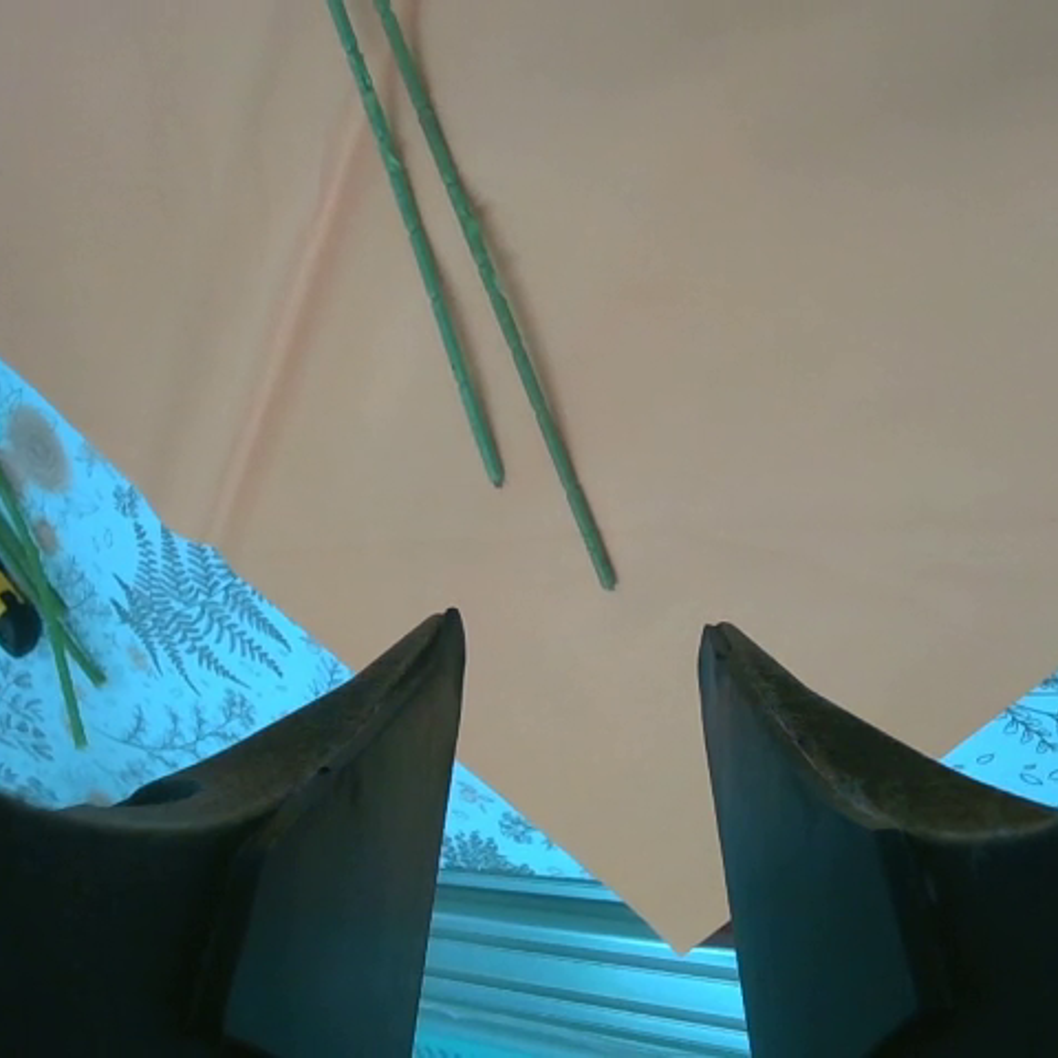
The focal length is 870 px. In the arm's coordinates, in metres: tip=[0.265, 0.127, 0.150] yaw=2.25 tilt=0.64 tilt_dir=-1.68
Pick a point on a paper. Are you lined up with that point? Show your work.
Paper: pixel (904, 307)
Where the gripper would land if lowered vertically: (795, 421)
Offset right in the picture: about 0.026 m
Offset up in the picture: about 0.037 m
Picture right, in the arm's axes = (cos(yaw), sin(yaw)) = (cos(2.25), sin(2.25)) = (-0.628, 0.778)
Picture up, in the arm's axes = (-sin(yaw), cos(yaw)) = (-0.778, -0.628)
Move = offset right * picture right + offset up * picture up = 0.026 * (-0.628, 0.778) + 0.037 * (-0.778, -0.628) = (-0.045, -0.003) m
New position = tip + move = (0.265, 0.127) + (-0.045, -0.003) = (0.220, 0.124) m
Distance to move = sqrt((-0.045)^2 + (-0.003)^2) = 0.045 m
Lined up (within 0.02 m)? 0.045 >= 0.02, so no
